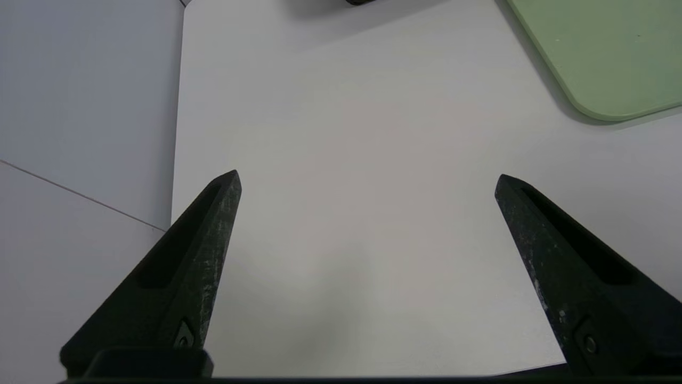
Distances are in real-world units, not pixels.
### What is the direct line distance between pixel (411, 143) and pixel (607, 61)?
Close to 7.8 inches.

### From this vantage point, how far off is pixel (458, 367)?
The camera is 10.0 inches from pixel (458, 367).

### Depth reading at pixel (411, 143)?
Depth: 13.5 inches.

